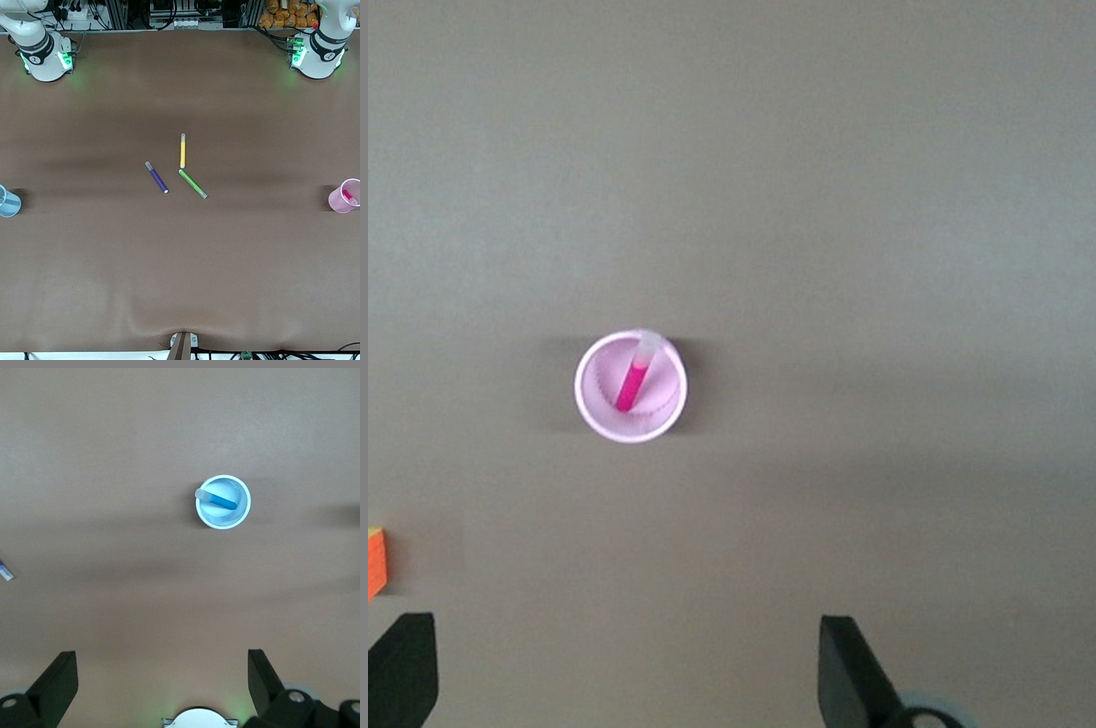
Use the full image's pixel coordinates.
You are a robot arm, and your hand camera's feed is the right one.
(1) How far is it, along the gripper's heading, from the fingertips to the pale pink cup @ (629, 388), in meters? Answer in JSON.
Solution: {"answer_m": 0.413}
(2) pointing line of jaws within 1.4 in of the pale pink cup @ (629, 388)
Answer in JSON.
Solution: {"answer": false}
